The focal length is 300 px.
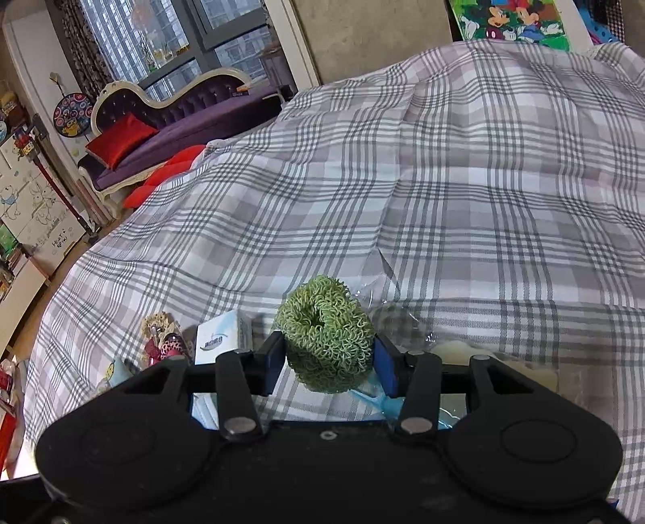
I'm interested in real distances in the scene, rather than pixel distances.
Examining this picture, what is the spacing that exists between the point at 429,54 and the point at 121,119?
211.7 cm

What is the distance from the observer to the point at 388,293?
0.24m

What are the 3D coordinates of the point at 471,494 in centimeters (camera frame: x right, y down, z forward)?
(2.4, 3.9, 3.6)

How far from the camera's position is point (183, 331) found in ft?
0.97

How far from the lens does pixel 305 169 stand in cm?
41.6

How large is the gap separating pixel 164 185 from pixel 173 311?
0.39 metres

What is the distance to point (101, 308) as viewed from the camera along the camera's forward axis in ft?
1.12

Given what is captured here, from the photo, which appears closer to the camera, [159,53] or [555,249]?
[555,249]

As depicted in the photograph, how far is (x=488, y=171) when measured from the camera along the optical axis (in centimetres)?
32.6

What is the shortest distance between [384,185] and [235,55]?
1.86 metres

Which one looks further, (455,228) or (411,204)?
(411,204)

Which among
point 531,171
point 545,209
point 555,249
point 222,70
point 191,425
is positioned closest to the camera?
point 191,425

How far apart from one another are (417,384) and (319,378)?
63mm

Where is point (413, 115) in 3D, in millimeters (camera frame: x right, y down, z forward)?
(112, -207, 367)

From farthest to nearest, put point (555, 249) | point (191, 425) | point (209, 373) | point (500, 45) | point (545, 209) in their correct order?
1. point (500, 45)
2. point (545, 209)
3. point (555, 249)
4. point (209, 373)
5. point (191, 425)

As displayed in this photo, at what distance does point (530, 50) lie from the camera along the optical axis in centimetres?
33.9

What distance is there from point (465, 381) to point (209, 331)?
8.98 inches

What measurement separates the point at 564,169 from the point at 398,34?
1.566 ft

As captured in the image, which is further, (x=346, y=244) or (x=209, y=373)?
(x=346, y=244)

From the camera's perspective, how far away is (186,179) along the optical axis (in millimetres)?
511

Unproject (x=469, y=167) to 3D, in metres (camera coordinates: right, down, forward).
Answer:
(0.172, -0.123, 0.335)

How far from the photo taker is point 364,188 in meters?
0.37

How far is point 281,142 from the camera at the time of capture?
456 mm
